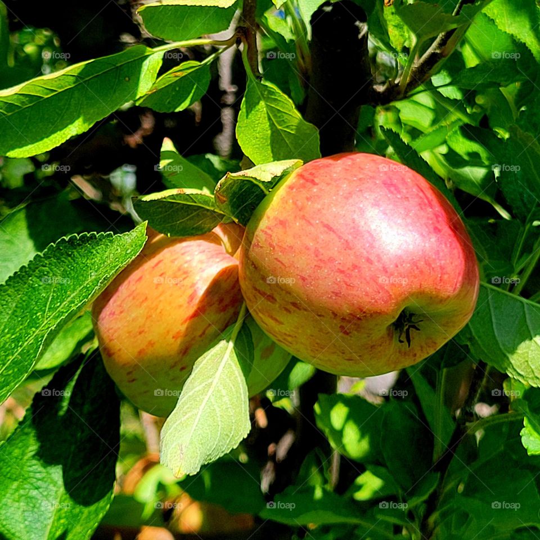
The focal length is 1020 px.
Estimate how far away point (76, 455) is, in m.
0.38
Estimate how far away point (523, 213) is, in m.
0.38
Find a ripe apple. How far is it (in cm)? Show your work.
Pixel: (358, 266)
Opposite edges: (244, 235), (476, 298)
Apparent span = sqrt((476 - 244)^2 + (298 - 235)^2) = 240 px
Real span ≈ 7.1 cm
Depth = focal length * real span / apparent span = 1020 * 7.1 / 240 = 30.2 cm
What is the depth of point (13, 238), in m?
0.39
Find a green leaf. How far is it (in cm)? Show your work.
Pixel: (209, 408)
Opposite edges: (180, 475), (243, 331)
Apparent span = sqrt((243 - 180)^2 + (475 - 331)^2) = 157 px
Real span ≈ 4.7 cm
Depth = focal length * real span / apparent span = 1020 * 4.7 / 157 = 30.5 cm
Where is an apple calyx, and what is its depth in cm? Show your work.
Pixel: (406, 325)
Opposite edges: (403, 342), (408, 310)
Apparent span = sqrt((408 - 403)^2 + (342 - 310)^2) = 32 px
Real span ≈ 1.0 cm
Depth = focal length * real span / apparent span = 1020 * 1.0 / 32 = 31.9 cm
